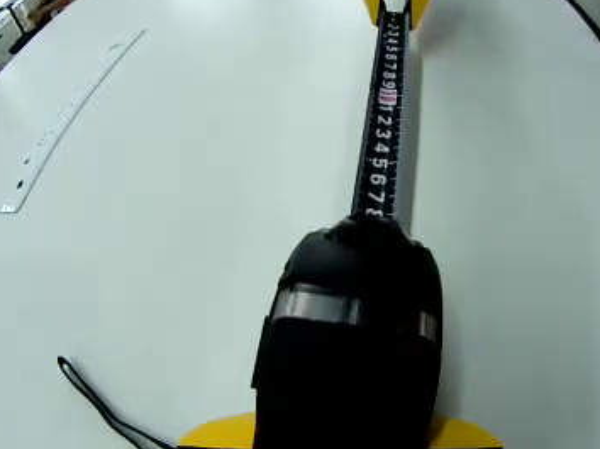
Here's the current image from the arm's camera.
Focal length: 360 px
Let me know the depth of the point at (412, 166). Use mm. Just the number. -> 199
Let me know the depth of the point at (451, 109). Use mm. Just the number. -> 222
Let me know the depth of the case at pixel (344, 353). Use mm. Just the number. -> 76
